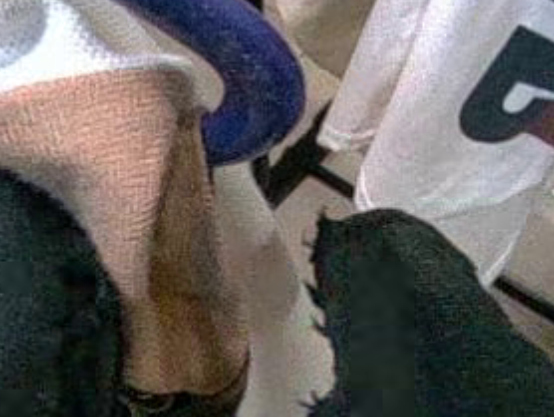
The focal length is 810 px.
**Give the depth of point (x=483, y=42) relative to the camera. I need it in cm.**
35.2 centimeters

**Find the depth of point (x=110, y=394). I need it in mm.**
66 millimeters

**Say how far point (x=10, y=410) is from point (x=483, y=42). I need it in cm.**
32.4 centimeters

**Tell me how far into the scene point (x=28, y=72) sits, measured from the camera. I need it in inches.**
2.6 inches

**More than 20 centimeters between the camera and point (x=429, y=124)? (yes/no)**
yes

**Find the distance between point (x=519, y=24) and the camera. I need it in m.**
0.355 meters

